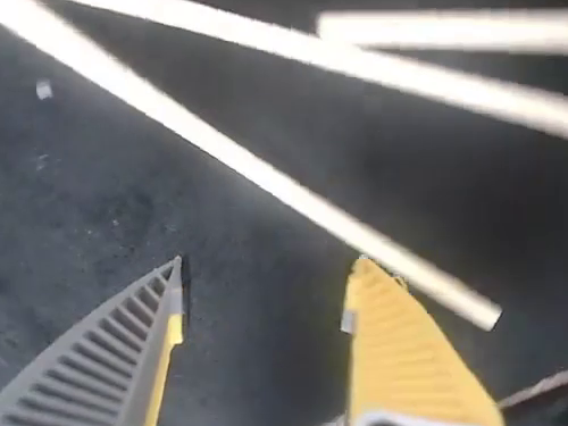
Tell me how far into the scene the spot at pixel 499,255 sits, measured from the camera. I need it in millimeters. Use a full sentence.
The camera is separated from the spot at pixel 499,255 by 165 millimeters.
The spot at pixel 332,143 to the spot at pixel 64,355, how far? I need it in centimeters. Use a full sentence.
The vector from the spot at pixel 332,143 to the spot at pixel 64,355 has a length of 8 centimeters.
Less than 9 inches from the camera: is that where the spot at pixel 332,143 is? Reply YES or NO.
YES
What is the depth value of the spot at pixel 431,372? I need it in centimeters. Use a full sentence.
In this image, the depth of the spot at pixel 431,372 is roughly 9 centimeters.
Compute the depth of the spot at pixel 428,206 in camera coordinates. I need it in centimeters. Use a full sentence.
Along the camera's viewing axis, the spot at pixel 428,206 is 15 centimeters out.
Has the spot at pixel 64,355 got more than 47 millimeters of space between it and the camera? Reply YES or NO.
YES
